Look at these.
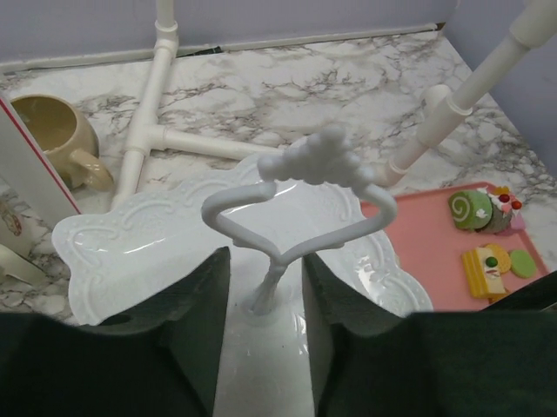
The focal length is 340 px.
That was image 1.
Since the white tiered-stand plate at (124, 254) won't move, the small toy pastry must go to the left in the image to meet it.
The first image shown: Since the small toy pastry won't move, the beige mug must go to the right in the image to meet it.
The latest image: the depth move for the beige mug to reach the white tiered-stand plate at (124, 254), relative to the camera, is closer
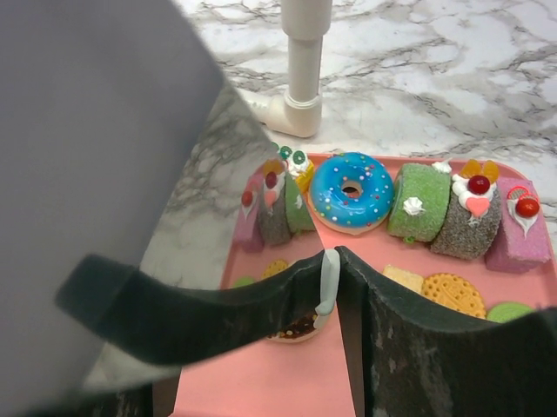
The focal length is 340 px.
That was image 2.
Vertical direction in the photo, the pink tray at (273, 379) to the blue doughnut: up.
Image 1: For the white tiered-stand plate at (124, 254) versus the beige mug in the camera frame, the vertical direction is down.
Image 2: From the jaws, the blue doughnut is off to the right as seen in the photo.
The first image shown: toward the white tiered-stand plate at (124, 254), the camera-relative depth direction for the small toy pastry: closer
